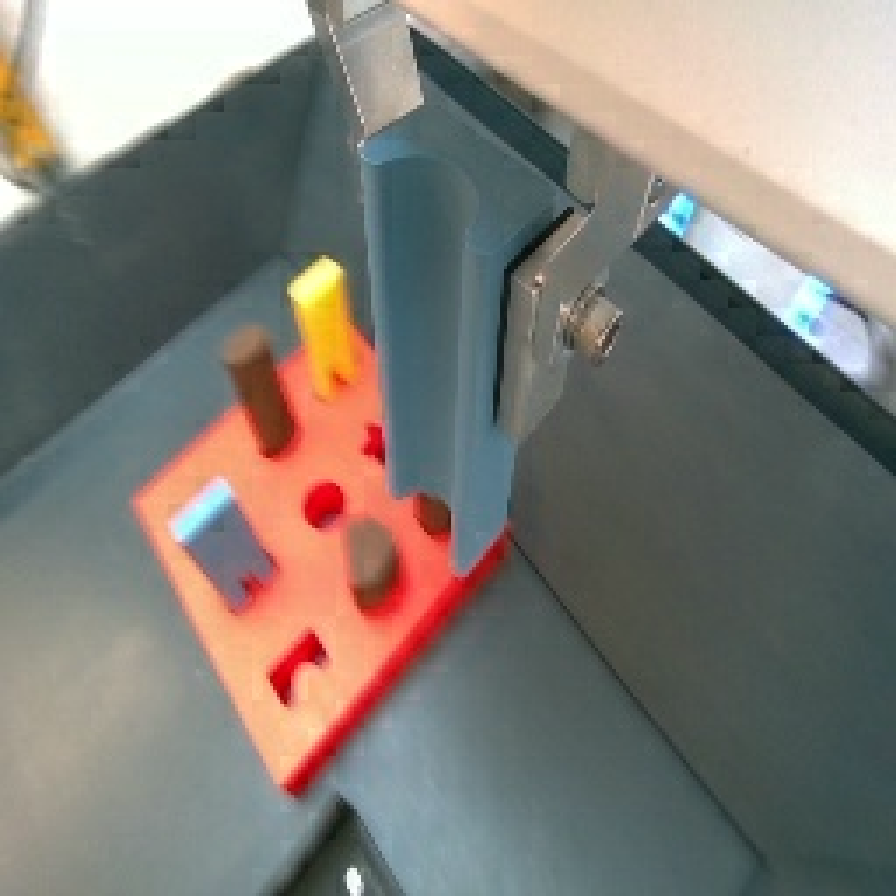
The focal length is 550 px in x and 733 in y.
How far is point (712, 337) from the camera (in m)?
0.382
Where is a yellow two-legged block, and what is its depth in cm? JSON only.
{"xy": [320, 295], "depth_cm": 42.8}
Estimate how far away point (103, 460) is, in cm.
54.5
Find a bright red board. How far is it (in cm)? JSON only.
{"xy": [306, 603], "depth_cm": 42.8}
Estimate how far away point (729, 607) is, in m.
0.388
